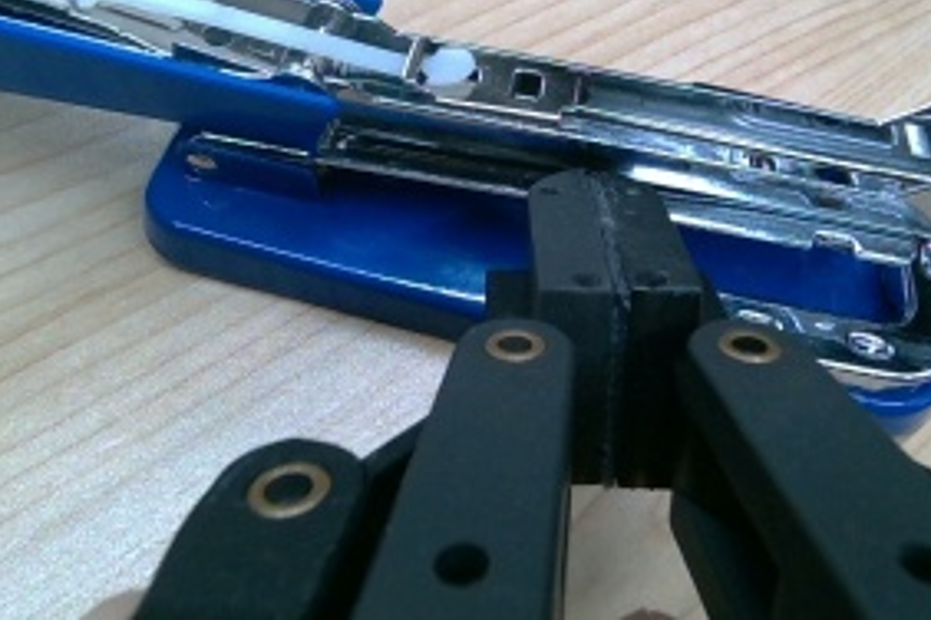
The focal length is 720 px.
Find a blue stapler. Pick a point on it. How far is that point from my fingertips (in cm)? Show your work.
Where the fingertips would meet: pixel (576, 272), depth: about 11.4 cm
Blue stapler: pixel (371, 136), depth: about 10.7 cm
Forward = object depth - fingertip depth = 10.7 - 11.4 = -0.7 cm
Right of the fingertips: about -3.1 cm
Down from the fingertips: about -2.1 cm
Distance = sqrt(forward^2 + right^2 + down^2) = sqrt((-0.7)^2 + (-3.1)^2 + (-2.1)^2) = 3.8 cm
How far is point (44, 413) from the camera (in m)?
0.101
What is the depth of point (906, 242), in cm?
11.2
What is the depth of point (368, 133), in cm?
10.6
